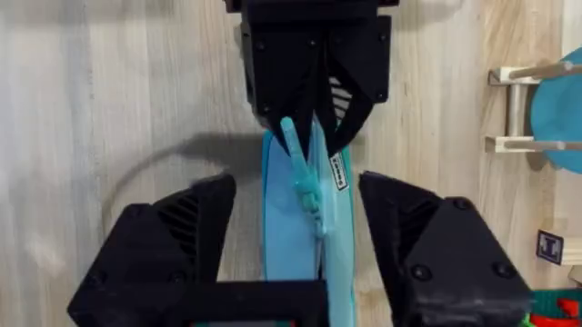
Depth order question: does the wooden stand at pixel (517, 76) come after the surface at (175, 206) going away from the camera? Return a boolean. true
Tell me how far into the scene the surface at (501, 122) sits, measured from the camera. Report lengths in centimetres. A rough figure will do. 34cm
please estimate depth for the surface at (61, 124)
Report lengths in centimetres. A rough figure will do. 28cm
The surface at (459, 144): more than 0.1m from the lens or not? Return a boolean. true
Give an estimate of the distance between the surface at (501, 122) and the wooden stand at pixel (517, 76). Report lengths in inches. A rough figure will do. 2in
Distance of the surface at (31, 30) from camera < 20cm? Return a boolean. false
